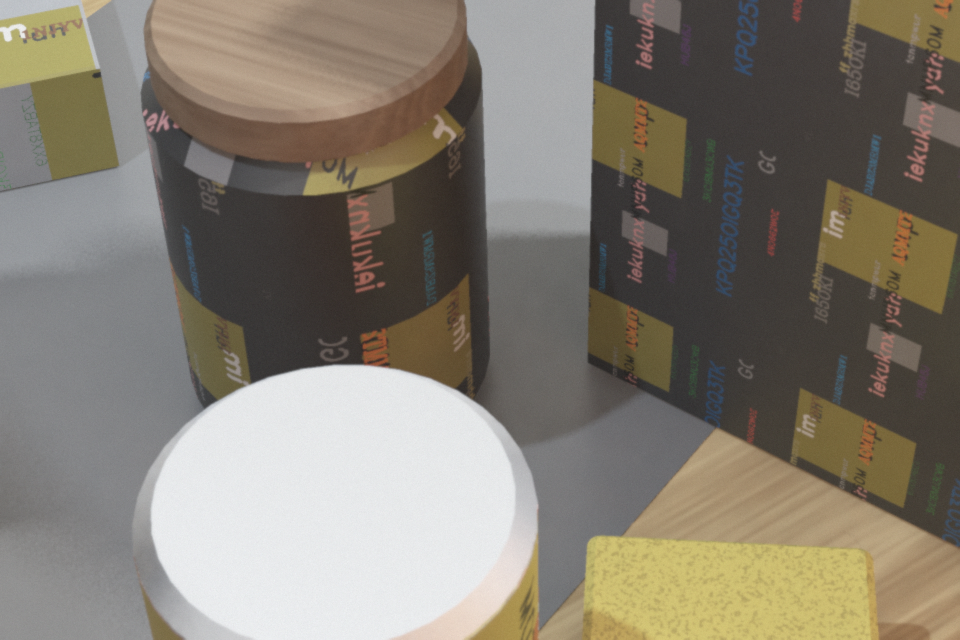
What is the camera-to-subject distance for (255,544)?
36.1 cm

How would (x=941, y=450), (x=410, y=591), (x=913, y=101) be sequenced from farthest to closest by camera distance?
1. (x=941, y=450)
2. (x=913, y=101)
3. (x=410, y=591)

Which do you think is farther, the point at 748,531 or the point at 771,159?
the point at 748,531

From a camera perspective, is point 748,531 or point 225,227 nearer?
point 225,227

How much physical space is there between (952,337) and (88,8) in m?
0.327

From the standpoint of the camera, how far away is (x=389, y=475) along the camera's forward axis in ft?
1.218

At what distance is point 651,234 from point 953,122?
0.098 m

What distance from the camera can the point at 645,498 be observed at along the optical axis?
50.8 centimetres

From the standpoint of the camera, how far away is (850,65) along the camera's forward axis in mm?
421

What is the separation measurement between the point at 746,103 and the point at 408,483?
0.427 feet

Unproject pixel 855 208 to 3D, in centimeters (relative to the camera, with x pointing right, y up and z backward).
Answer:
(8.2, 2.4, -44.5)

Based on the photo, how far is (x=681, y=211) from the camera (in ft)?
1.576

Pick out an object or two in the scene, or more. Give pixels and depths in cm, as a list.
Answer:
- jar (321,186): 44.5 cm

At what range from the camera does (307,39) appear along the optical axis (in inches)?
17.77

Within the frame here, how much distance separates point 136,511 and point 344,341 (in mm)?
116

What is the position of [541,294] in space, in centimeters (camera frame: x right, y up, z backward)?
(1.7, 0.7, -55.9)

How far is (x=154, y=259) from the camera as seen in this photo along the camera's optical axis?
57.3cm

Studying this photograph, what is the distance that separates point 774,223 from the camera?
18.26 inches
